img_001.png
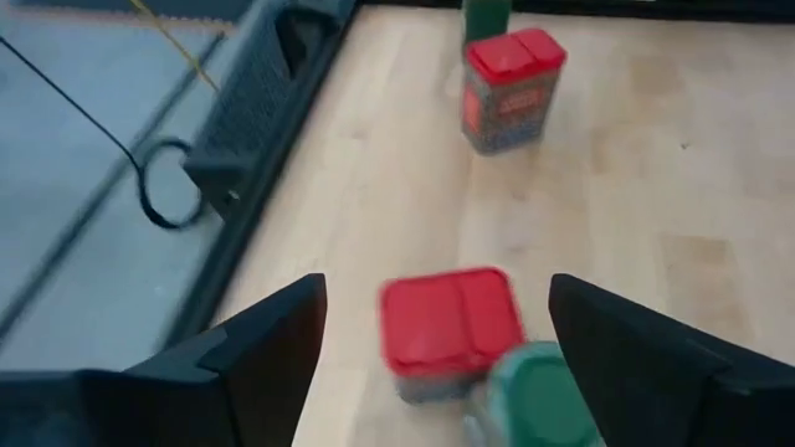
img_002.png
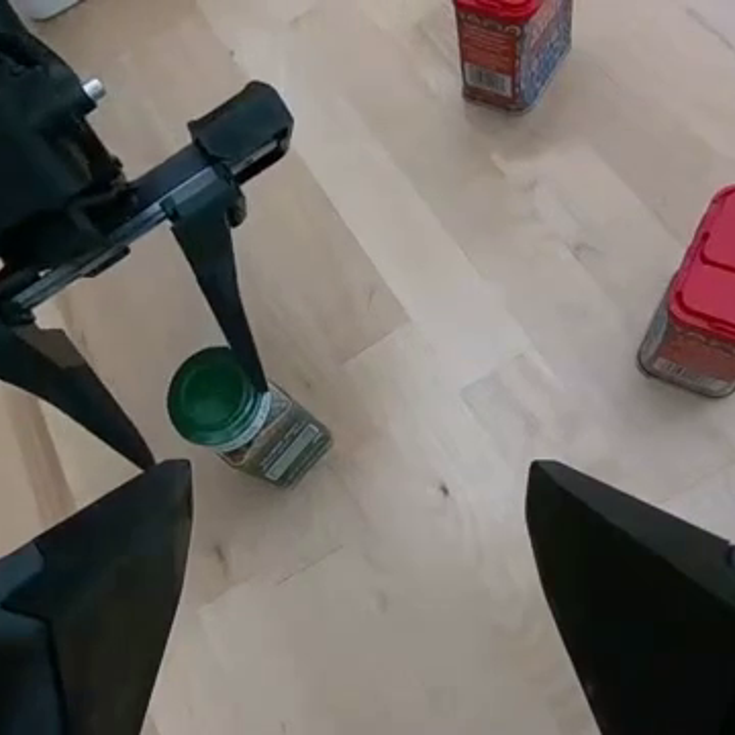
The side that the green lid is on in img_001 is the right.
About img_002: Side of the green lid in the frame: left.
